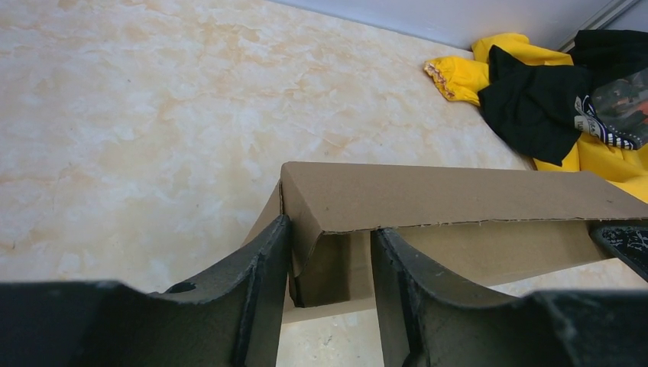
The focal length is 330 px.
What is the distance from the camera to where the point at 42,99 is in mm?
309

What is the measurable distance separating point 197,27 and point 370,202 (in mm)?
393

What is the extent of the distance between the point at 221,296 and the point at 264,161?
0.316 meters

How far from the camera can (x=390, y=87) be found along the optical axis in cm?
51.4

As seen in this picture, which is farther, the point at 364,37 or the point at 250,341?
the point at 364,37

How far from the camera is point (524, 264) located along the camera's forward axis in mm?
198

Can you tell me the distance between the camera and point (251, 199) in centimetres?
34.6

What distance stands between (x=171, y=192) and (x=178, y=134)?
0.066 m

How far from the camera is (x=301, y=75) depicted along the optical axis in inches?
17.81

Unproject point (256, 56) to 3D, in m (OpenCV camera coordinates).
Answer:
(-0.096, -0.168, 0.436)

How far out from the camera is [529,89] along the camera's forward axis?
59.1 centimetres

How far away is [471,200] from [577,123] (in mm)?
560

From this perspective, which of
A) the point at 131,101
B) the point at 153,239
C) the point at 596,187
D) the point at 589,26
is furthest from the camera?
the point at 589,26

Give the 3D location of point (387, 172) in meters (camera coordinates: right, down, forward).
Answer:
(0.030, -0.006, 0.169)

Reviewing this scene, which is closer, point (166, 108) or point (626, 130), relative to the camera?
point (166, 108)

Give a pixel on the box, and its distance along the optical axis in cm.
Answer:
(458,196), 16.6 cm

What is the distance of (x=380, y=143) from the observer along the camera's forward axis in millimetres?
453

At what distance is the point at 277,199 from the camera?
156 mm
